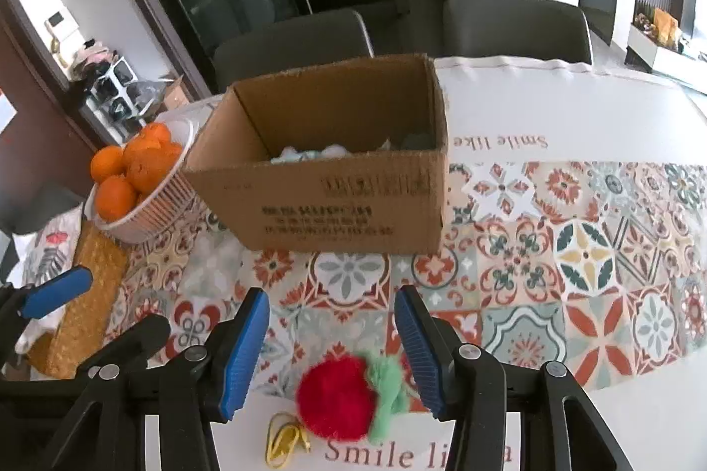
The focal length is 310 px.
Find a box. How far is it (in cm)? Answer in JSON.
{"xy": [368, 200], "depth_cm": 24.7}
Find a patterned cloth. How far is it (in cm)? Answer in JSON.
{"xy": [532, 285], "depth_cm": 25.9}
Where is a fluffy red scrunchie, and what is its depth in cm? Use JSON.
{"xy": [335, 400], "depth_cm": 20.5}
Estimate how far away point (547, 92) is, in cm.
40.8
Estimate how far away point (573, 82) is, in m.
0.407
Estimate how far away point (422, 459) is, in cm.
19.7
